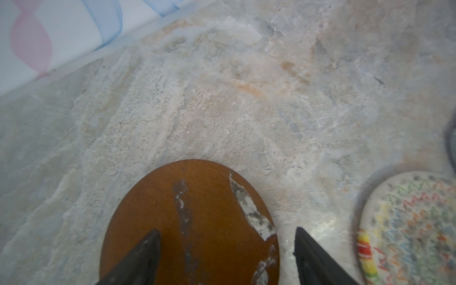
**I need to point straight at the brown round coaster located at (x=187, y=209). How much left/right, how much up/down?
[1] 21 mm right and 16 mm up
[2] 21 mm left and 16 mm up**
[2] 21 mm left and 16 mm up

